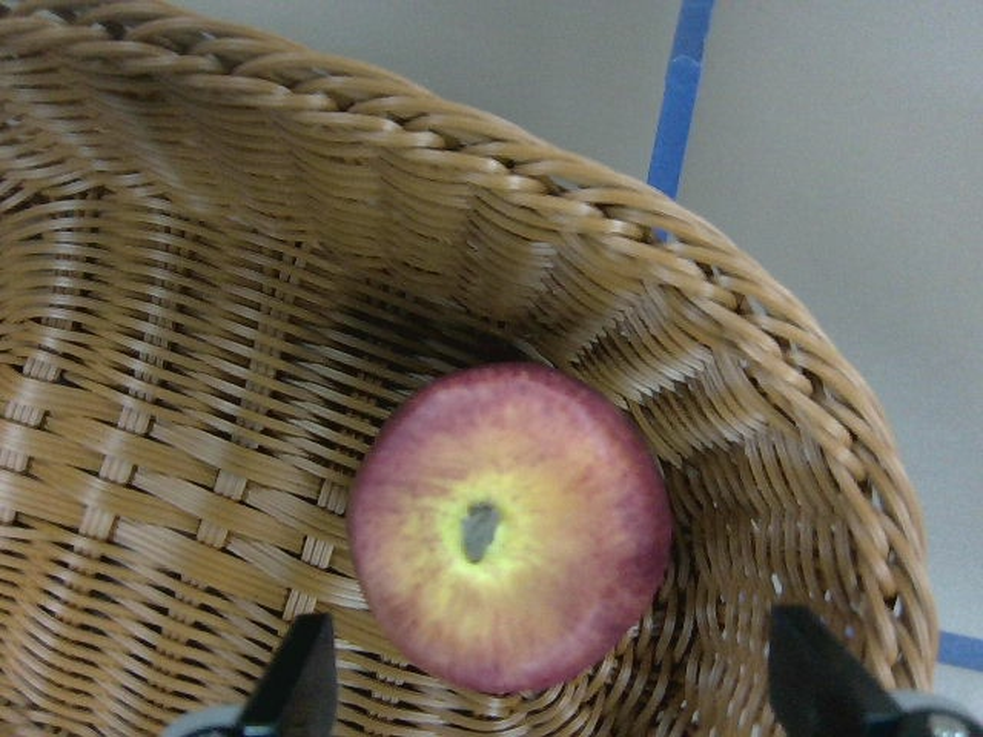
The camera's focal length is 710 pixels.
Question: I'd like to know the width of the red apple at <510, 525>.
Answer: 7.5 centimeters

